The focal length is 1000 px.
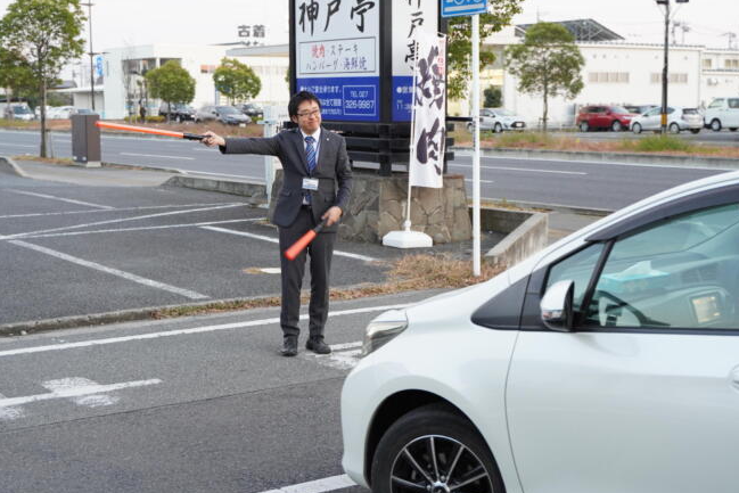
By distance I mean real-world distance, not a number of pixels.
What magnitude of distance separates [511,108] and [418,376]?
6884cm

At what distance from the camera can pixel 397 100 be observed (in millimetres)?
12859

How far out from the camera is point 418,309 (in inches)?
160

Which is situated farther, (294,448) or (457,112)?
(457,112)

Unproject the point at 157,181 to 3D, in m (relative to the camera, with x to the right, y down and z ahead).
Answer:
(-5.02, -1.54, 23.78)

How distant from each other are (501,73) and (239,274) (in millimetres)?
64785

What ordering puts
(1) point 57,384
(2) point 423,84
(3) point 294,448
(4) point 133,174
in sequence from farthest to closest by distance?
(4) point 133,174
(2) point 423,84
(1) point 57,384
(3) point 294,448

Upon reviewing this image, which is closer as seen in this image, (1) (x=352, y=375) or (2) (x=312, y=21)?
(1) (x=352, y=375)

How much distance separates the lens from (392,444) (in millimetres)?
3900

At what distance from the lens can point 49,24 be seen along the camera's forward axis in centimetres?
3095

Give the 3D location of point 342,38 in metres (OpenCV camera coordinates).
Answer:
(-0.36, -2.77, 13.34)

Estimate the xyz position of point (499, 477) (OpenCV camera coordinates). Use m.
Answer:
(0.46, 0.82, 3.57)

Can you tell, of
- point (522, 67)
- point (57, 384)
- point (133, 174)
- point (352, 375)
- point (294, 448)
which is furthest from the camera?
point (522, 67)

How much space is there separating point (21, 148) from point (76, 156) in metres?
12.4

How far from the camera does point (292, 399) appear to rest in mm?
6329

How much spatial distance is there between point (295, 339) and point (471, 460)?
389 centimetres

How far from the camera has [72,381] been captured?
21.9 feet

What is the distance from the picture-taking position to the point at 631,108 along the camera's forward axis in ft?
202

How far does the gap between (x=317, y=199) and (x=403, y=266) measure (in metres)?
3.93

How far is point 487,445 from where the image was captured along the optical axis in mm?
3590

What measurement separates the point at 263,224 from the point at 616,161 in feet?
58.3

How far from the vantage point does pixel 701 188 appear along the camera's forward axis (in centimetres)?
326

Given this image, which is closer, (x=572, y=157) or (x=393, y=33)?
(x=393, y=33)
